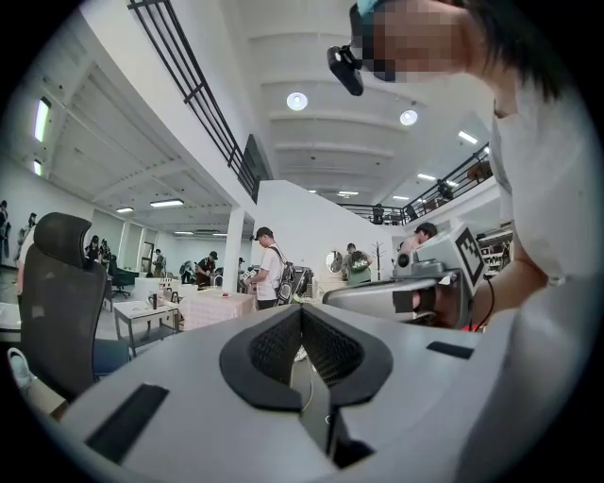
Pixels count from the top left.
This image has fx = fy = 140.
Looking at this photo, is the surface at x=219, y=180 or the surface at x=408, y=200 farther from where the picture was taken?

surface at x=408, y=200

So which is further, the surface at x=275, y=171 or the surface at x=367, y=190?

surface at x=367, y=190

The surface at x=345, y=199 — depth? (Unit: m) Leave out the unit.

7.68

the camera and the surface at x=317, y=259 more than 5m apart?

no

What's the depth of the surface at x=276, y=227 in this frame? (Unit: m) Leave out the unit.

3.75

